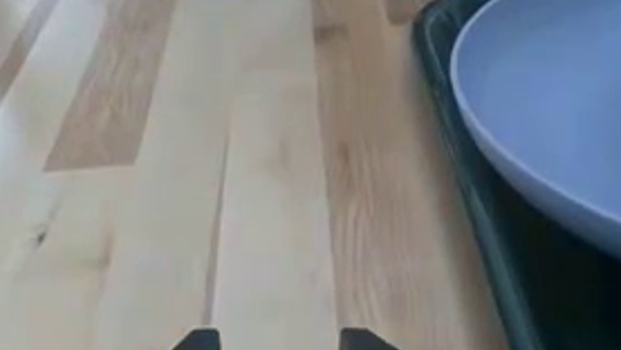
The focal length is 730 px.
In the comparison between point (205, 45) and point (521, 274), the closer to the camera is point (521, 274).
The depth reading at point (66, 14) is 19 inches.
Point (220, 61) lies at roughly 16 inches from the camera.
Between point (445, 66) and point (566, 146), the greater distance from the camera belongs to point (445, 66).
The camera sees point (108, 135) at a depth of 14 inches.
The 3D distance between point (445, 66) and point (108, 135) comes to 6 inches.
